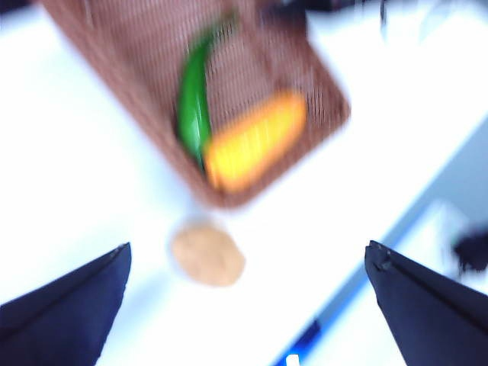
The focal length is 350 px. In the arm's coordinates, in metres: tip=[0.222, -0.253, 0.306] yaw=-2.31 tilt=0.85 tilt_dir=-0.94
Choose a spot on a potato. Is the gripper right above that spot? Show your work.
Potato: pixel (208, 256)
Going straight down, the gripper lands at: (195, 322)
Gap right in the picture ≈ 0.008 m
Gap up in the picture ≈ 0.067 m
Picture right, in the arm's axes = (cos(yaw), sin(yaw)) = (cos(-2.31), sin(-2.31)) = (-0.674, -0.739)
Picture up, in the arm's axes = (-sin(yaw), cos(yaw)) = (0.739, -0.674)
Move = gap right × picture right + gap up × picture up = 0.008 × (-0.674, -0.739) + 0.067 × (0.739, -0.674) = (0.044, -0.051) m
Target = tip + move = (0.222, -0.253) + (0.044, -0.051) = (0.266, -0.304) m
Length of the move = √(0.044² + (-0.051)²) = 0.067 m
Lined up (within 0.02 m)? 0.067 ≥ 0.02, so no
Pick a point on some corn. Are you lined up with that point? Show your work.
Corn: pixel (256, 141)
Going straight down, the gripper lands at: (195, 322)
Gap right in the picture ≈ 0.044 m
Gap up in the picture ≈ 0.169 m
Picture right, in the arm's axes = (cos(yaw), sin(yaw)) = (cos(-2.31), sin(-2.31)) = (-0.674, -0.739)
Picture up, in the arm's axes = (-sin(yaw), cos(yaw)) = (0.739, -0.674)
Move = gap right × picture right + gap up × picture up = 0.044 × (-0.674, -0.739) + 0.169 × (0.739, -0.674) = (0.095, -0.146) m
Target = tip + move = (0.222, -0.253) + (0.095, -0.146) = (0.317, -0.399) m
Length of the move = √(0.095² + (-0.146)²) = 0.174 m
Lined up (within 0.02 m)? 0.174 ≥ 0.02, so no
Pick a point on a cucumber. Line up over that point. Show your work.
Cucumber: pixel (195, 99)
Going straight down, the gripper lands at: (195, 322)
Gap right in the picture ≈ -0.023 m
Gap up in the picture ≈ 0.208 m
Picture right, in the arm's axes = (cos(yaw), sin(yaw)) = (cos(-2.31), sin(-2.31)) = (-0.674, -0.739)
Picture up, in the arm's axes = (-sin(yaw), cos(yaw)) = (0.739, -0.674)
Move = gap right × picture right + gap up × picture up = -0.023 × (-0.674, -0.739) + 0.208 × (0.739, -0.674) = (0.169, -0.123) m
Target = tip + move = (0.222, -0.253) + (0.169, -0.123) = (0.391, -0.376) m
Length of the move = √(0.169² + (-0.123)²) = 0.209 m
Lined up before moving (within 0.02 m)? 0.209 ≥ 0.02, so no
